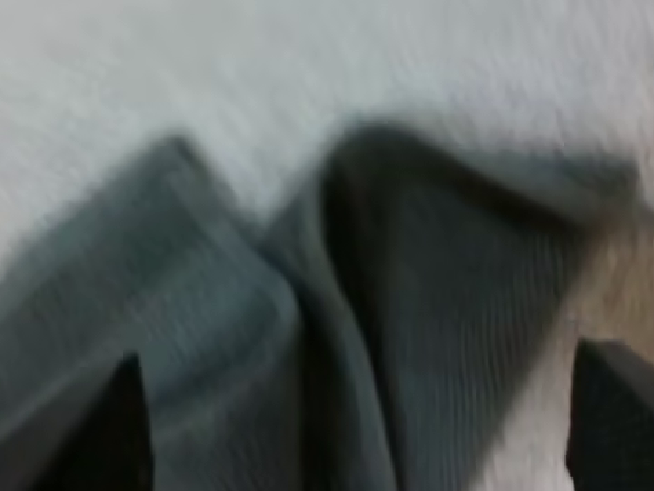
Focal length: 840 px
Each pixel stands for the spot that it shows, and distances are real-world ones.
Distance, the spot at pixel <391, 482> to the spot at pixel <388, 19>? 5.1 inches.
How far away from the viewer does the spot at pixel <138, 36> sit? 10.6 inches.
How far is the spot at pixel <504, 113> from me, looking through this camera? 9.0 inches.
Which of the spot at pixel <574, 11> and the spot at pixel <171, 235> is at the greater distance from the camera? The spot at pixel <171, 235>.
The spot at pixel <388, 19> — depth? 9.5 inches.
What's the distance to the spot at pixel <605, 283> from the camera position? 8.6 inches.
How far are the spot at pixel <171, 235> and the spot at pixel <504, 113> from each other? 4.3 inches.
Give me the range from the camera to the spot at pixel <391, 482>. 9.0 inches.
